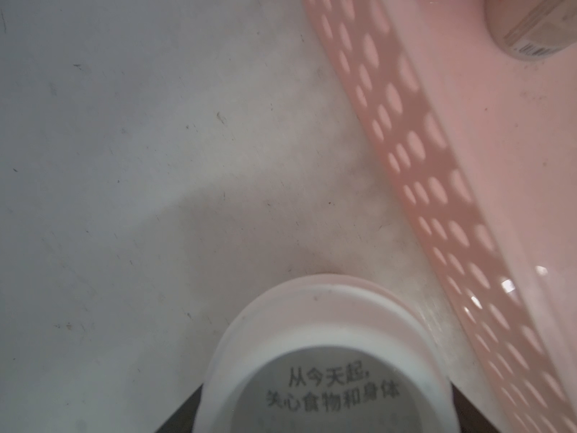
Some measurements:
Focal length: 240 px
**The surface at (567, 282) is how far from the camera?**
roughly 0.12 metres

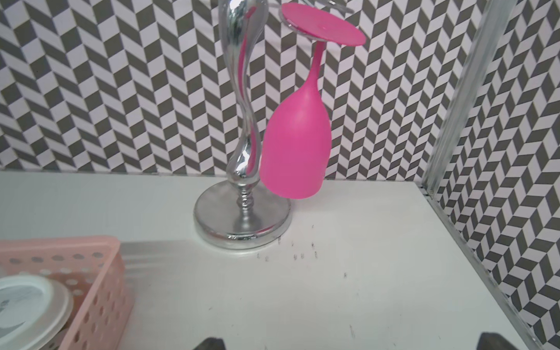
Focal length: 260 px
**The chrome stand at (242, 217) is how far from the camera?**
roughly 0.41 metres

